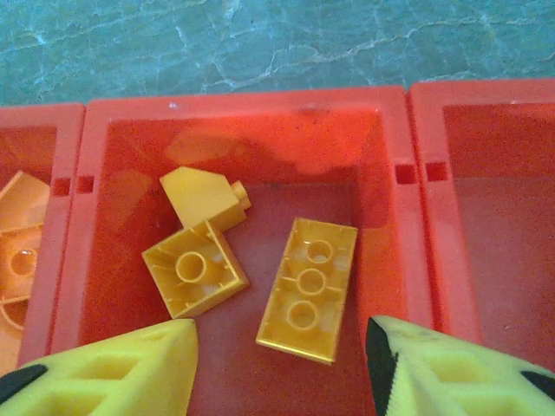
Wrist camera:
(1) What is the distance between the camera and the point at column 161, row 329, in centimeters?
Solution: 8.3 cm
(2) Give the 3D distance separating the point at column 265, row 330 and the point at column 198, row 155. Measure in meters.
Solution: 0.082 m
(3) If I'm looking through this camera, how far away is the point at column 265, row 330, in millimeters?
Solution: 143 mm
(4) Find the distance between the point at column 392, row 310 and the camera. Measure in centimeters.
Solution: 11.5 cm
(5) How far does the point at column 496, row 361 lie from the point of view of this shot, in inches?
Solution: 2.6 in
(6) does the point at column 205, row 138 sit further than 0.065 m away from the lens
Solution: yes
